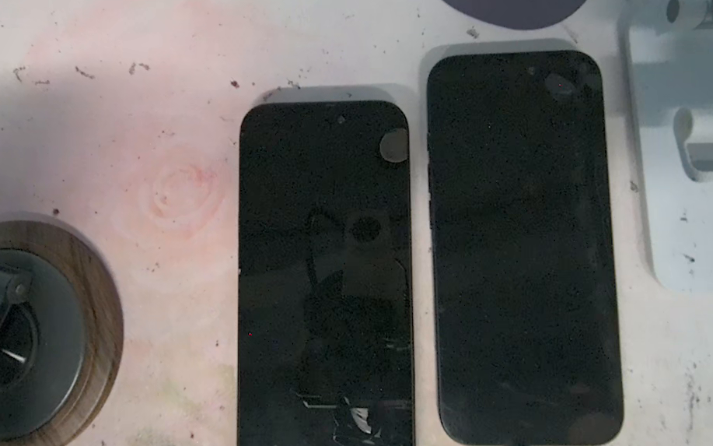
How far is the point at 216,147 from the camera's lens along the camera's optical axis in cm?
22.9

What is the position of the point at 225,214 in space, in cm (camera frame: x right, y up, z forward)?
(-5.8, 0.4, 22.8)

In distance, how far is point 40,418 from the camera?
215mm

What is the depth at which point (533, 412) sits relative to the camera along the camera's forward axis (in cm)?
22.1

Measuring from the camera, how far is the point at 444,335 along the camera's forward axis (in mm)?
222

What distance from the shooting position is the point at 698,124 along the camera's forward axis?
0.188 m

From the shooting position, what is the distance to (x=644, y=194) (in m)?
0.226

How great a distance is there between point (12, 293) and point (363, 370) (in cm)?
14.2

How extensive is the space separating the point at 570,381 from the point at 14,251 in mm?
234

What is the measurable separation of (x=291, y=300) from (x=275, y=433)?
0.161 feet

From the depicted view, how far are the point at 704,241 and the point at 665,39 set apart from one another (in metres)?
0.079

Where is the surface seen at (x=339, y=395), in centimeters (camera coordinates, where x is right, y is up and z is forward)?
(-0.8, -6.4, 22.0)

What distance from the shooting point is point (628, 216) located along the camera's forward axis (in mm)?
229

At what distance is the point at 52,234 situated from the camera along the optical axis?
22.1cm

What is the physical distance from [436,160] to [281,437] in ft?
0.403

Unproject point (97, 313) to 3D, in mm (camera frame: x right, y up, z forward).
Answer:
(-109, -35, 218)

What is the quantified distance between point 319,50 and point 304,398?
138mm

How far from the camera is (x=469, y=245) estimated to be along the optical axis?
0.731 ft
